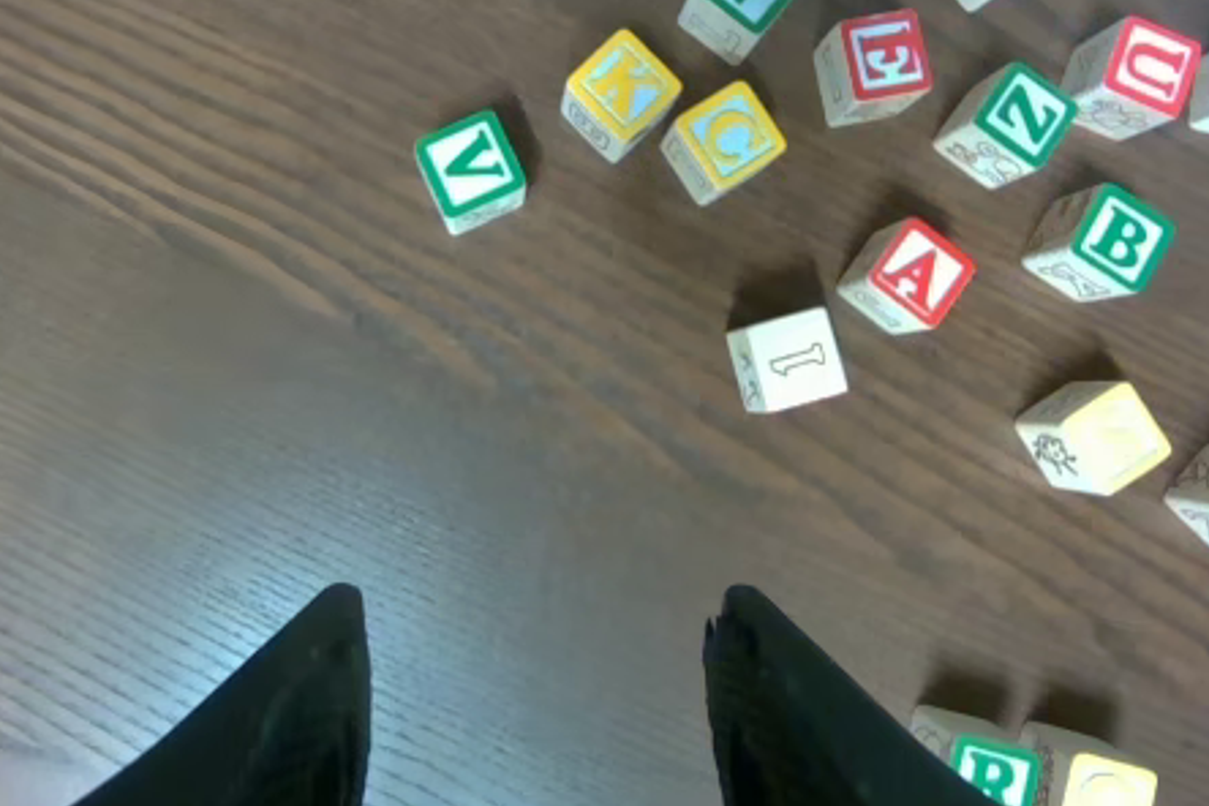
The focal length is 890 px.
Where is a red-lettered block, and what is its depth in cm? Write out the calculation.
Position in the image: (910, 273)
Opposite edges: (874, 322), (939, 234)
Size in pixels = √((939 − 874)² + (322 − 234)²) = 109 px
Physical size ≈ 3.8 cm
Distance from the camera = focal length × physical size ÷ size in pixels = 890 × 3.8 ÷ 109 = 31.0 cm
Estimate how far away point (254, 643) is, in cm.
31.5
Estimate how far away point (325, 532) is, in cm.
32.0
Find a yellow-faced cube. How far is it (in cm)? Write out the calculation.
Position in the image: (722, 145)
Opposite edges: (697, 104), (745, 180)
Size in pixels = √((745 − 697)² + (180 − 104)²) = 90 px
Physical size ≈ 3.1 cm
Distance from the camera = focal length × physical size ÷ size in pixels = 890 × 3.1 ÷ 90 = 30.7 cm
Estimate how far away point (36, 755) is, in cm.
30.9
